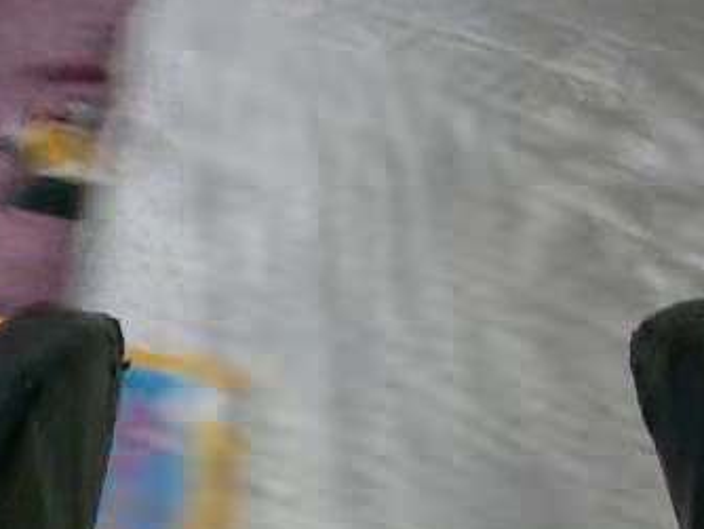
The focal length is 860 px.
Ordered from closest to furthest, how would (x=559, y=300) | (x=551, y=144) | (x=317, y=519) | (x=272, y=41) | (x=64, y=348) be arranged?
(x=64, y=348) < (x=317, y=519) < (x=559, y=300) < (x=551, y=144) < (x=272, y=41)

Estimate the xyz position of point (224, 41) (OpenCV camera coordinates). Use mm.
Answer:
(-107, -187, 722)

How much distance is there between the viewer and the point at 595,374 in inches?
17.11

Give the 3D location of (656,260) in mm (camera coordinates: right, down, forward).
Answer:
(180, -2, 519)

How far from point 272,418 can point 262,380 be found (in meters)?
0.024

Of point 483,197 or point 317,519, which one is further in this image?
point 483,197

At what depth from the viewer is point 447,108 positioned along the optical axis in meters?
0.653

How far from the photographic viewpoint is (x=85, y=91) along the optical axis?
60.6 centimetres

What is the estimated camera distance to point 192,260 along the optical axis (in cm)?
48.4

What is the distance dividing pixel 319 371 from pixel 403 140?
0.791 ft

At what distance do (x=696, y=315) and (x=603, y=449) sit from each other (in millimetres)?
318

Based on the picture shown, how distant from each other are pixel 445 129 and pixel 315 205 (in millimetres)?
141

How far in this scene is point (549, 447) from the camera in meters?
0.394

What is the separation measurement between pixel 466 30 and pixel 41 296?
486mm

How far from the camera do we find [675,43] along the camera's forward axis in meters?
0.788

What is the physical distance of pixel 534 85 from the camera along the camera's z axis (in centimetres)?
69.4

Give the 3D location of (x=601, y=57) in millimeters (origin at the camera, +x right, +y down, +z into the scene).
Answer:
(214, -177, 750)

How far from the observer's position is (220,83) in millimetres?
658

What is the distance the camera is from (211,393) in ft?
1.302

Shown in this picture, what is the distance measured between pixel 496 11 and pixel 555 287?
1.355ft

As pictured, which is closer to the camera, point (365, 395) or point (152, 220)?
point (365, 395)

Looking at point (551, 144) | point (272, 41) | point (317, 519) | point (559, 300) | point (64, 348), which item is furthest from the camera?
point (272, 41)

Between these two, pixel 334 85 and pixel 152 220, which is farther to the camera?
pixel 334 85
